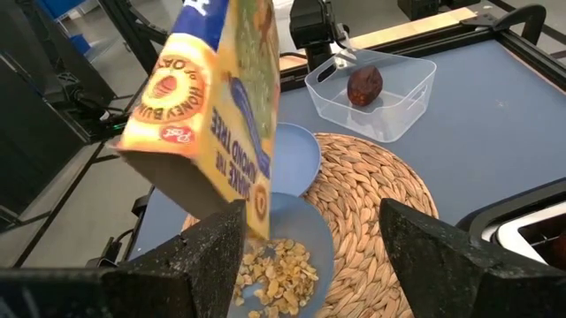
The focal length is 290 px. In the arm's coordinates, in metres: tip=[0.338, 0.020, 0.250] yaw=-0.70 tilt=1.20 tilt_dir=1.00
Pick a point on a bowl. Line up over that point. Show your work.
Bowl: at (292, 256)
Where the gripper would land: below the image
Error right in the image ~ -0.071 m
Error up in the image ~ 0.106 m
Image right, in the arm's axes = (cos(yaw), sin(yaw)) = (cos(-0.70), sin(-0.70)) = (0.765, -0.644)
Image up, in the arm's axes = (-sin(yaw), cos(yaw)) = (0.644, 0.765)
Move = error right * image right + error up * image up = -0.071 * (0.765, -0.644) + 0.106 * (0.644, 0.765) = (0.014, 0.127) m
New position = tip + move = (0.338, 0.020) + (0.014, 0.127) = (0.352, 0.147) m
Length of the move = sqrt(0.014**2 + 0.127**2) = 0.128 m
Lined up to begin with (within 0.02 m)? 0.128 >= 0.02, so no
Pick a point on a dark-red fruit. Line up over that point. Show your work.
Dark-red fruit: at (364, 86)
Where the gripper would land: below the image
Error right in the image ~ 0.076 m
Error up in the image ~ 0.397 m
Image right, in the arm's axes = (cos(yaw), sin(yaw)) = (cos(-0.70), sin(-0.70)) = (0.765, -0.644)
Image up, in the arm's axes = (-sin(yaw), cos(yaw)) = (0.644, 0.765)
Move = error right * image right + error up * image up = 0.076 * (0.765, -0.644) + 0.397 * (0.644, 0.765) = (0.314, 0.255) m
New position = tip + move = (0.338, 0.020) + (0.314, 0.255) = (0.652, 0.275) m
Length of the move = sqrt(0.314**2 + 0.255**2) = 0.405 m
Lined up to begin with (within 0.02 m)? 0.405 >= 0.02, so no
